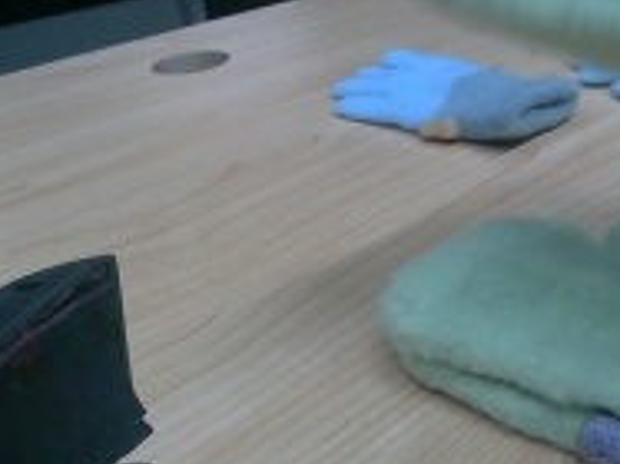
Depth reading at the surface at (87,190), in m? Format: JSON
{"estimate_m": 0.327}
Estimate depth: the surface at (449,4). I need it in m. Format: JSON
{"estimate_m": 0.148}
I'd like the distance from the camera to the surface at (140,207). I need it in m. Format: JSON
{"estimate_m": 0.308}
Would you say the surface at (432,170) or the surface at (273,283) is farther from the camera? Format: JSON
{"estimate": "surface at (432,170)"}
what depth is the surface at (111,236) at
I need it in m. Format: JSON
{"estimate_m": 0.288}
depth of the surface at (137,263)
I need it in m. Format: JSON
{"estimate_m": 0.266}
